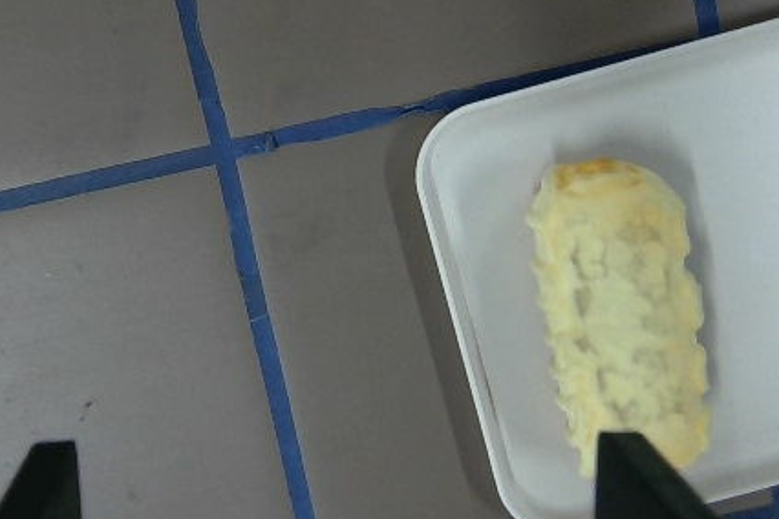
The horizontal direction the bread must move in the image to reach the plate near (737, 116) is right.
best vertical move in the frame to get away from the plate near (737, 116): down
